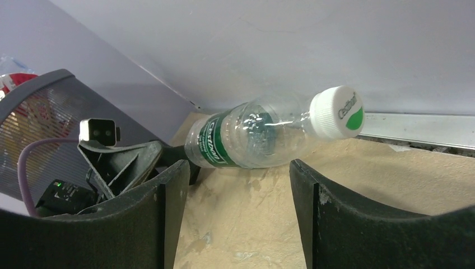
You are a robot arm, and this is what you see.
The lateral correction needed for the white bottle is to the right.
